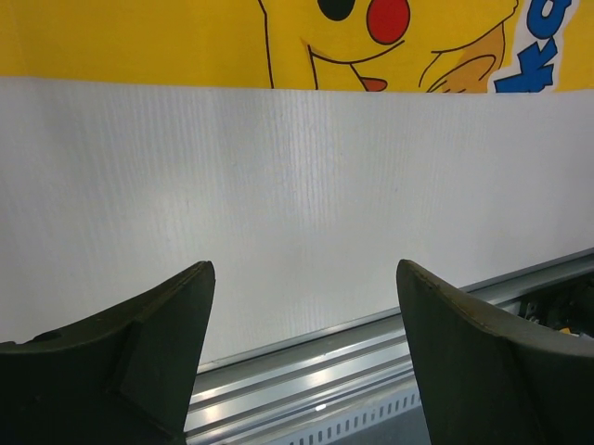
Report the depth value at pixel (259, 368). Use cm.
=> 33.0cm from the camera.
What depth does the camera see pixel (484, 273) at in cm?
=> I'd say 40.4cm.
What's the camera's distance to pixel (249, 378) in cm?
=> Roughly 32.9cm from the viewpoint.
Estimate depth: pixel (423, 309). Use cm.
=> It's roughly 11.4cm from the lens.
